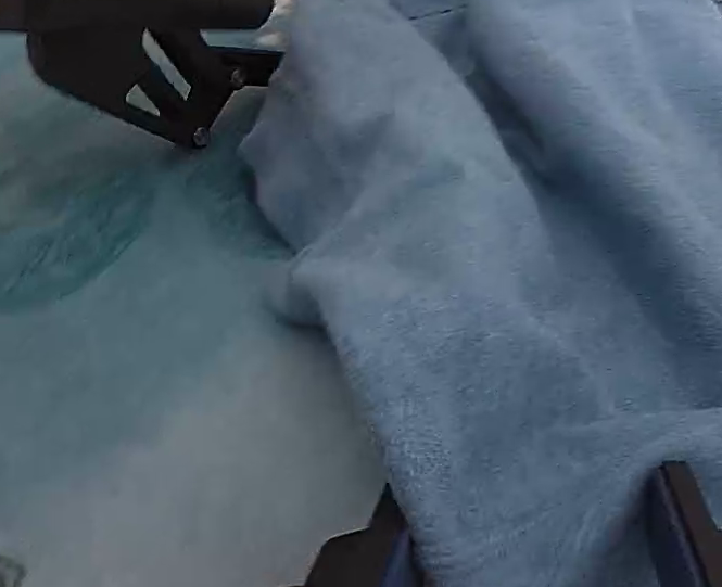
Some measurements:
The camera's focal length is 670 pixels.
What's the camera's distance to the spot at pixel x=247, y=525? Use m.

0.134 m

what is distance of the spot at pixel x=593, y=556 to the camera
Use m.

0.102 m

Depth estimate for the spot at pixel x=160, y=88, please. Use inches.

9.0 in

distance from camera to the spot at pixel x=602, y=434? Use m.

0.119 m

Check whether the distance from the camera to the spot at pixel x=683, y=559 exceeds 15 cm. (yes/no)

no

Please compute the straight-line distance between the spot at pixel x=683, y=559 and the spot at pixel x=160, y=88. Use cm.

22.0 cm

